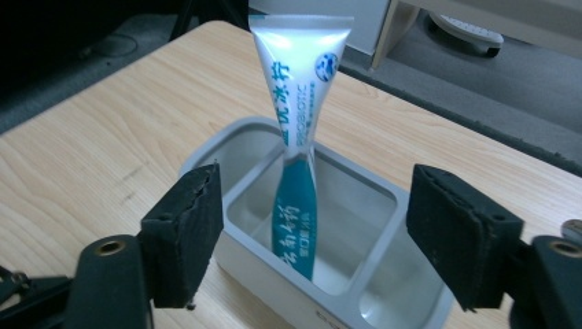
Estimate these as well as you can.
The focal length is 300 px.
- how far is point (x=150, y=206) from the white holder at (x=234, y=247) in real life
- 6.1 inches
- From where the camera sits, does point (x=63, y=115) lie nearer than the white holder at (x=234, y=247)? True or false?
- false
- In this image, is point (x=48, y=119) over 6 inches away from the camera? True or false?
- true
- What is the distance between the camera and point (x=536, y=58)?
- 62.0 inches
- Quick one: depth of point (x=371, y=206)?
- 7.1 inches
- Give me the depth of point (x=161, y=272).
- 2.6 inches
